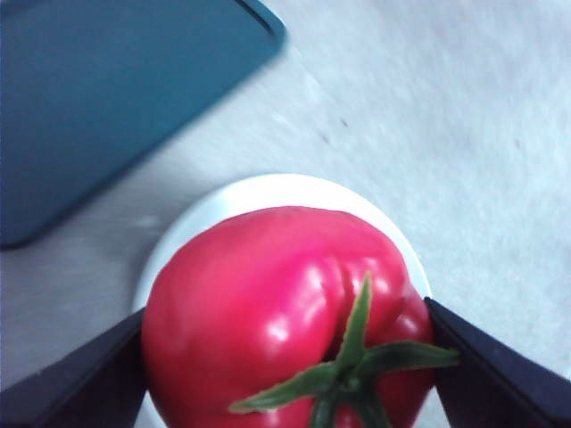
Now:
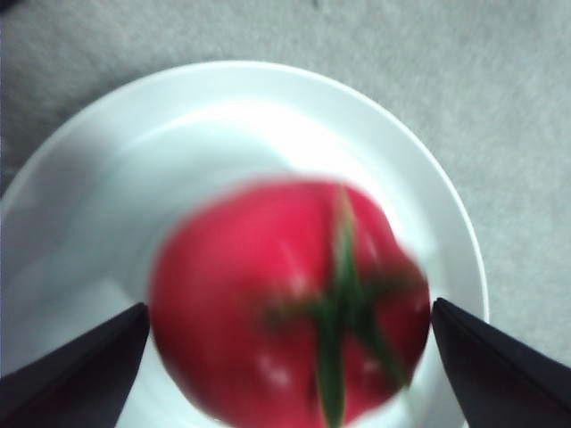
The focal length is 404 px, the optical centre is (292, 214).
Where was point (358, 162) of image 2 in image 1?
hidden
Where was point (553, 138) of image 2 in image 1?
[486, 218]
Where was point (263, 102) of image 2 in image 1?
[295, 196]
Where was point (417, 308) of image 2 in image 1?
moved
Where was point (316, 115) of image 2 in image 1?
[326, 203]
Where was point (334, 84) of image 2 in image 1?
[335, 186]
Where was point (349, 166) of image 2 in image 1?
hidden
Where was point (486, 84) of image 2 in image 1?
[436, 184]
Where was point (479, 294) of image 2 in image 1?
hidden
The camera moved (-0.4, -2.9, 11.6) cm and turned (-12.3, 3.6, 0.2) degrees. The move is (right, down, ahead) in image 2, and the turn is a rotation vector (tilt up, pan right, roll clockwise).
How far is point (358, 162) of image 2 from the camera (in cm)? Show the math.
Match in image 1: hidden, so can't triangulate
Depth ≈ 18.2 cm
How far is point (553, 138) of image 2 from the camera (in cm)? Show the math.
Match in image 1: (486, 218)
Lens distortion: small
Corrected for the turn = (486, 218) rotated by (12.3, -3.6, -0.2) degrees = (459, 131)
Disparity in x = 459 - 553 = -94 px
Pixels from centre = 459 - 292 = 167 px
Depth = (focal length * move right - pixels from centre * move ahead) / disparity = (404 * (-0.4) - 167 * 11.6) / (-94) = (-161.6 - 1937.2) / (-94) = -2098.8 / (-94) = 22.3 cm
